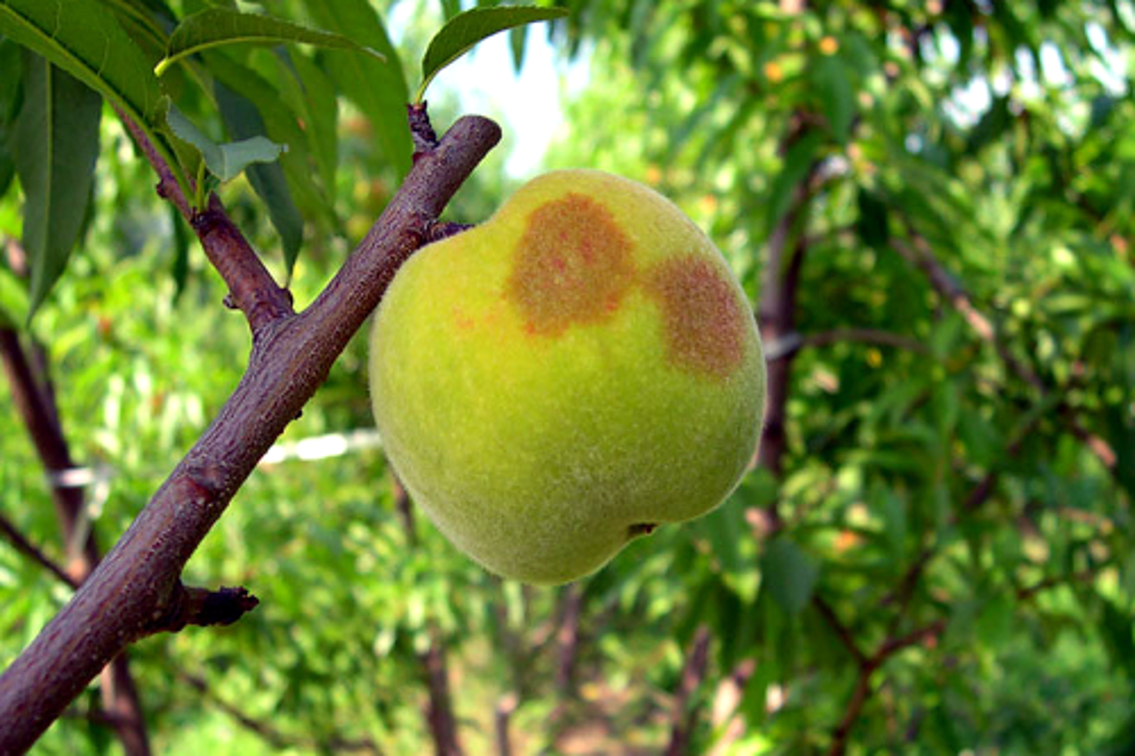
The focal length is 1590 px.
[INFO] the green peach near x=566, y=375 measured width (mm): 59
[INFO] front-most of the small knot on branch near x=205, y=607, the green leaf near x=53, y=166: small knot on branch
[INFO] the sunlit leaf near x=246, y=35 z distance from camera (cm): 24.1
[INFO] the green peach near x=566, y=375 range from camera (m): 0.236
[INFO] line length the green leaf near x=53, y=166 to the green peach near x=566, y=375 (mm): 117
